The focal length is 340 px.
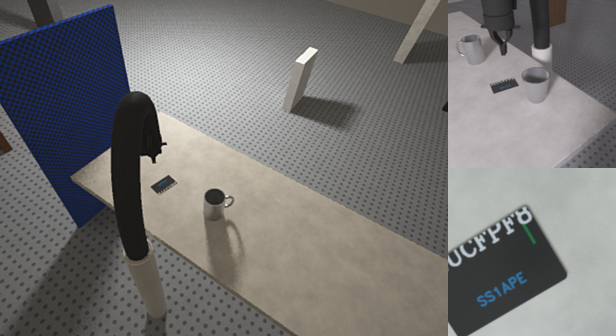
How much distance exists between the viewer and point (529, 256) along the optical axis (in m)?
0.225

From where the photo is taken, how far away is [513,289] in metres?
0.227

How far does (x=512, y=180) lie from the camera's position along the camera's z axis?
0.221 meters

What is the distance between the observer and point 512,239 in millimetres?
224

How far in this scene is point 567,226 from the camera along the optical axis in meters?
0.224
